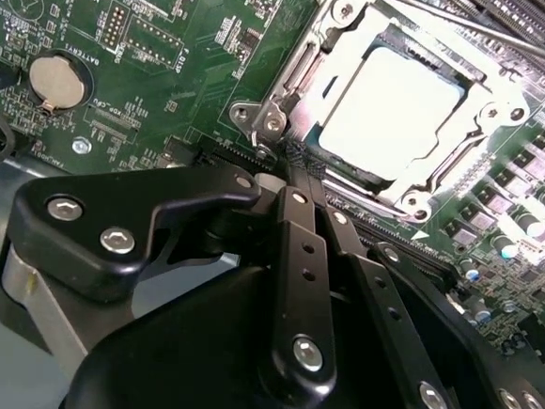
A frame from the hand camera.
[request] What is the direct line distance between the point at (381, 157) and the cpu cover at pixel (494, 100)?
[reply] 4.6 centimeters
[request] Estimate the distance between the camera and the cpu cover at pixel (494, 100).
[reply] 13.9 centimeters
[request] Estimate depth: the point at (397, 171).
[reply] 15.3 centimeters
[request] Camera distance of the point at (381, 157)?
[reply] 14.9 centimeters
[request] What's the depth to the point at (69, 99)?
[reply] 13.9 centimeters
